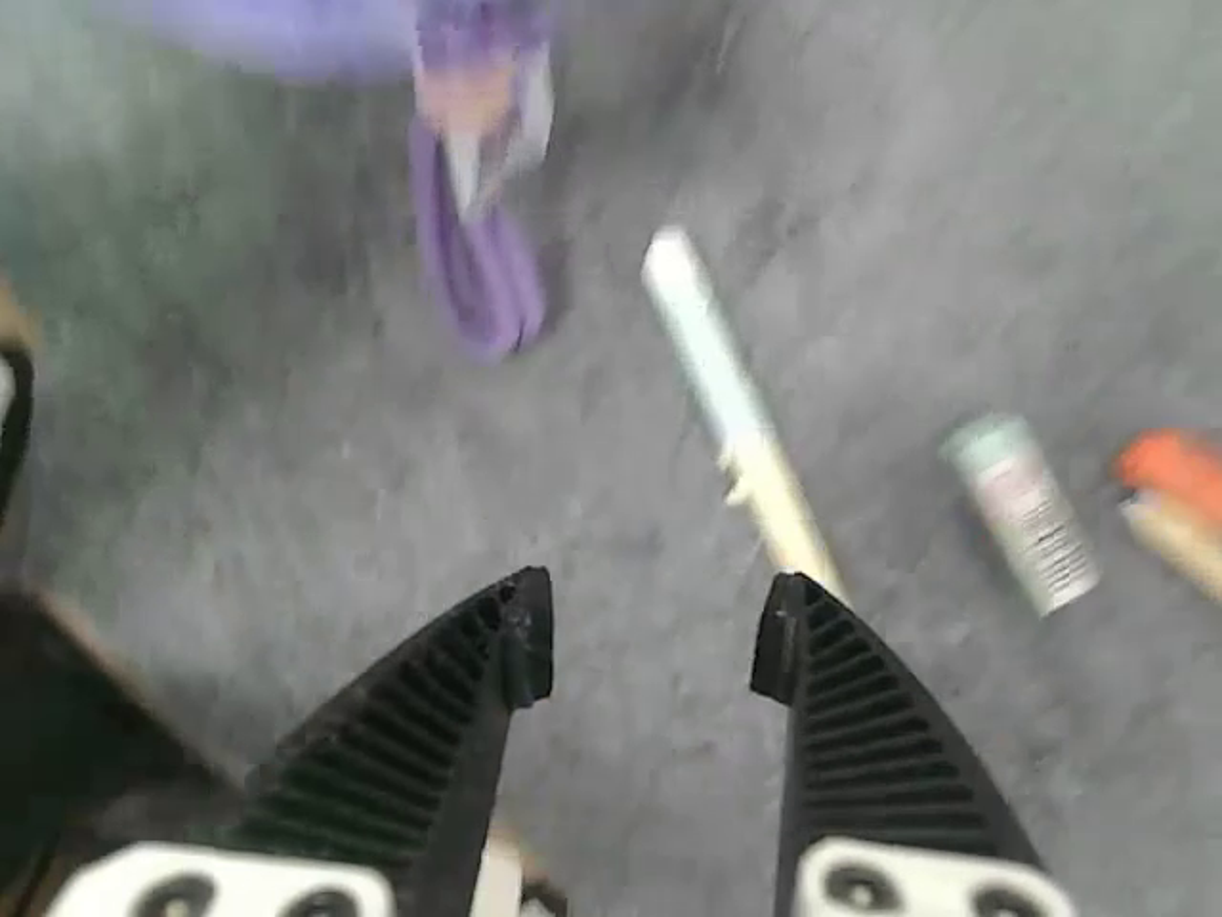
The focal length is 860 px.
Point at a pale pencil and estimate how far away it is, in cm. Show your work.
Position in the image: (734, 409)
Edges: (710, 433), (766, 409)
Span in pixels = √((766 − 710)² + (433 − 409)²) = 61 px
Actual span ≈ 1.7 cm
Depth = focal length × actual span / span in pixels = 860 × 1.7 / 61 = 24.0 cm
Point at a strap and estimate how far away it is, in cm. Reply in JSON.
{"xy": [478, 268], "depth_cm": 23.5}
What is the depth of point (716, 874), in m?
0.280
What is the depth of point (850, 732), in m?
0.095
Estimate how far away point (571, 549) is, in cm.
25.2
